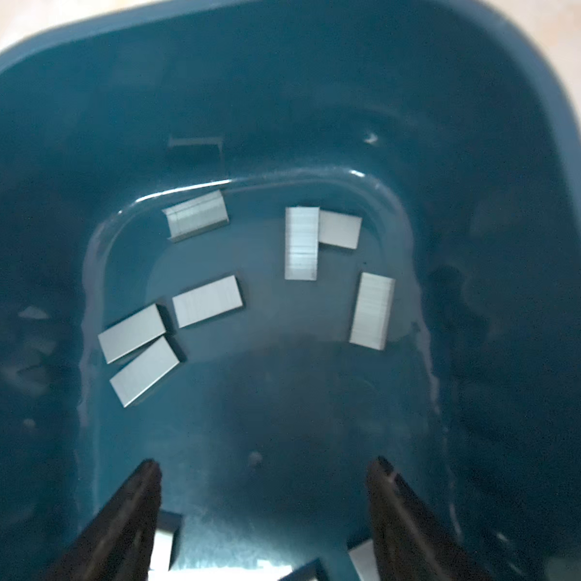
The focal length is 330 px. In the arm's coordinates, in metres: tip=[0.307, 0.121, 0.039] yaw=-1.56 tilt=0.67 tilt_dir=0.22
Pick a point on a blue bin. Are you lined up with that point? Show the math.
Blue bin: at (390, 112)
Where the gripper would land if it went straight down: (269, 449)
Offset right in the picture ~ 0.044 m
Offset up in the picture ~ 0.105 m
Picture right, in the arm's axes = (cos(yaw), sin(yaw)) = (cos(-1.56), sin(-1.56)) = (0.011, -1.000)
Picture up, in the arm's axes = (-sin(yaw), cos(yaw)) = (1.000, 0.011)
Move = offset right * picture right + offset up * picture up = 0.044 * (0.011, -1.000) + 0.105 * (1.000, 0.011) = (0.105, -0.043) m
Target = tip + move = (0.307, 0.121) + (0.105, -0.043) = (0.412, 0.078) m
Distance to move = sqrt(0.105**2 + (-0.043)**2) = 0.113 m
Lined up (within 0.02 m)? 0.113 >= 0.02, so no
